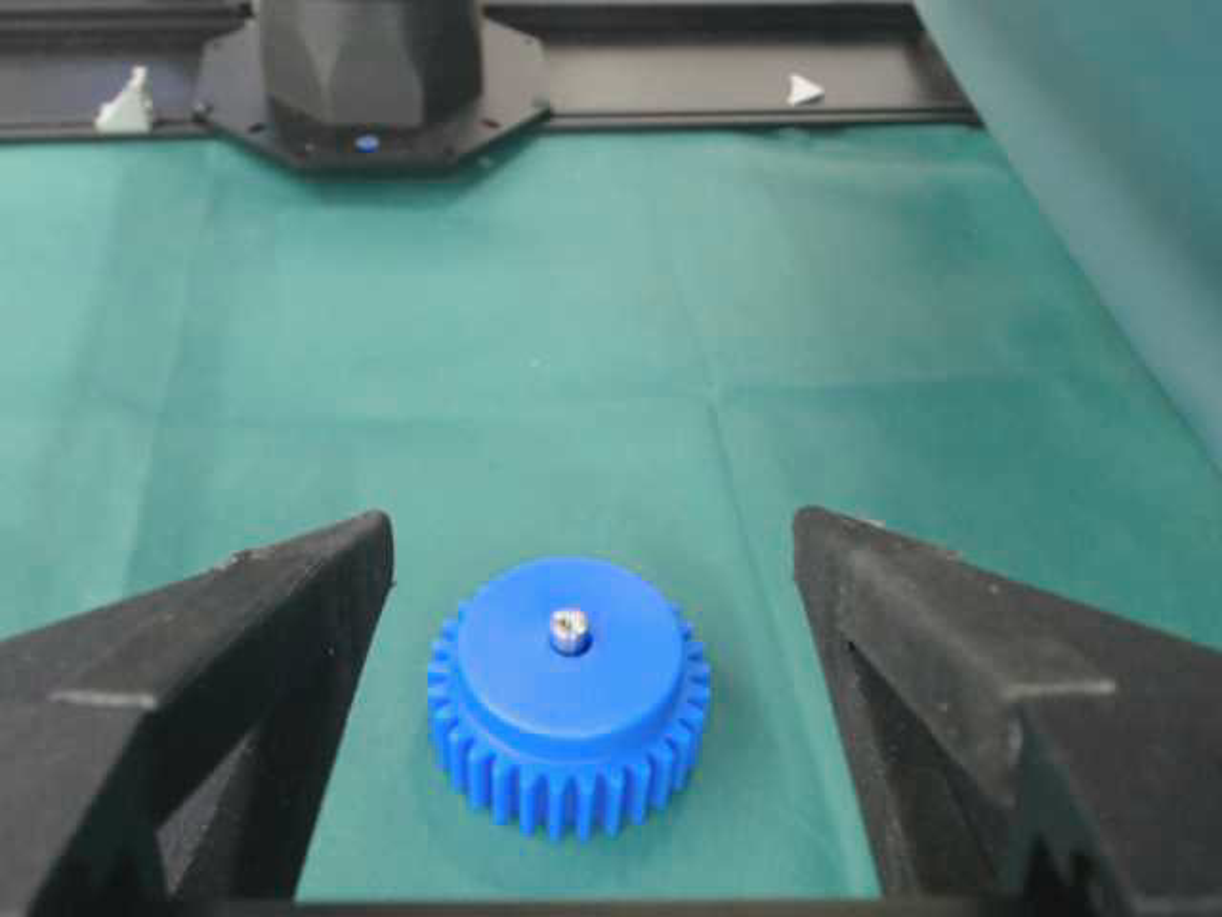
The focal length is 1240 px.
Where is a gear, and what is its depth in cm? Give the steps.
Pixel: (566, 677)
Endpoints: (428, 698), (709, 698)
Size in the image = 709 - 428 = 281 px
Actual size: about 8.6 cm
Distance = focal length * actual size / size in the image = 1240 * 8.6 / 281 = 38.0 cm
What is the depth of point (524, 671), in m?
0.375
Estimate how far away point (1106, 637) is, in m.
0.098
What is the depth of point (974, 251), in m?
0.609
